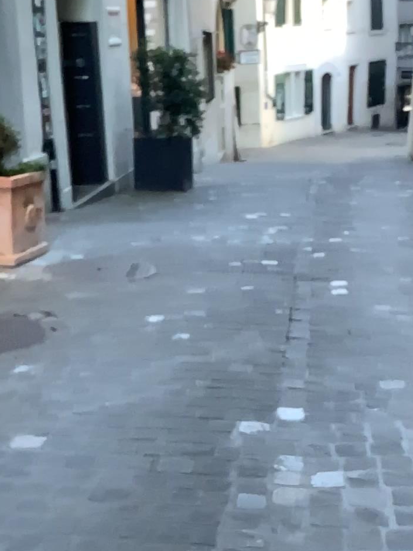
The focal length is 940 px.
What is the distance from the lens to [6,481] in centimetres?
282

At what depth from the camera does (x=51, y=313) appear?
4682 millimetres

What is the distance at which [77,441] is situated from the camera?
10.2ft

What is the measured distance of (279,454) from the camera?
118 inches

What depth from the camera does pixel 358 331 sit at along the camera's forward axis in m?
4.28

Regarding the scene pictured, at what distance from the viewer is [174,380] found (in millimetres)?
3710

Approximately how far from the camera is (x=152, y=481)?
282cm

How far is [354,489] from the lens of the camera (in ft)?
8.93
